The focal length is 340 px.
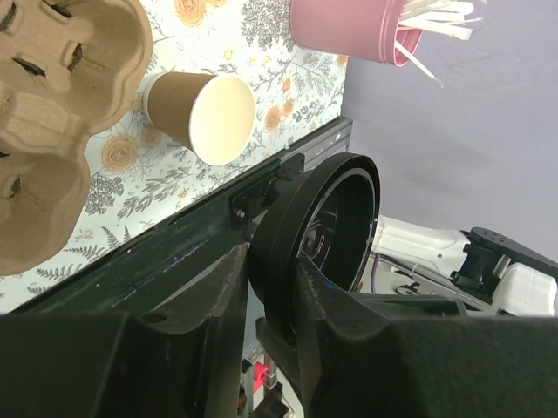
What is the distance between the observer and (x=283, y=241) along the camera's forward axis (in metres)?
0.126

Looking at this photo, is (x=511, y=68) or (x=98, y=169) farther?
(x=511, y=68)

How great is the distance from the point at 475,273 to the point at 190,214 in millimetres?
422

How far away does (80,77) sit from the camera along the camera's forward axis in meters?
0.253

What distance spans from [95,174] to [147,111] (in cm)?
8.3

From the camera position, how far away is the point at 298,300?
0.282 feet

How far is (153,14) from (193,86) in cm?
9.1

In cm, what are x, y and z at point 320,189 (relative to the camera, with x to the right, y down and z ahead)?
(1.8, -0.8, 12.5)

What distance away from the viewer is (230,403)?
0.256 ft

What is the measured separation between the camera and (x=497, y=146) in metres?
0.612

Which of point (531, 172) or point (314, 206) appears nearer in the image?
point (314, 206)

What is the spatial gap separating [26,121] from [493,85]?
25.84 inches

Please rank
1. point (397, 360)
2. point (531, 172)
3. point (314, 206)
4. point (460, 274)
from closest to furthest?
point (397, 360) → point (314, 206) → point (460, 274) → point (531, 172)

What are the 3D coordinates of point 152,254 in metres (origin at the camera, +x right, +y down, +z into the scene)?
(-0.158, 0.056, 0.449)

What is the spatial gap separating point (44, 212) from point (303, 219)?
0.728 feet

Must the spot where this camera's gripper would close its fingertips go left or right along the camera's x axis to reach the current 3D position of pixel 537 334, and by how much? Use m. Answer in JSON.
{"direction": "right", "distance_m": 0.027}

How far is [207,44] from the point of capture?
15.22 inches

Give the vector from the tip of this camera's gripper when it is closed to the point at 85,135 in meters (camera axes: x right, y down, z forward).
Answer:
(-0.132, -0.073, 0.093)

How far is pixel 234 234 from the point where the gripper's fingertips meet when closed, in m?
0.441

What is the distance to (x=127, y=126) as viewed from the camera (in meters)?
0.349

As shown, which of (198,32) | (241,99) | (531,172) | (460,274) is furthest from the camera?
(531,172)

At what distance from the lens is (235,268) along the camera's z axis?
0.111m

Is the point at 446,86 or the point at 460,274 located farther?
the point at 446,86

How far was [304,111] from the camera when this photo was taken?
60.6 centimetres

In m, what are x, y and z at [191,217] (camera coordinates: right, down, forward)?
(-0.113, 0.007, 0.480)

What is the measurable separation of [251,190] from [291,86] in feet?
0.584

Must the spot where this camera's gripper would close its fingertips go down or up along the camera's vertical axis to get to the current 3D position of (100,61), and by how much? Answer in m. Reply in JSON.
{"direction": "up", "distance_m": 0.129}
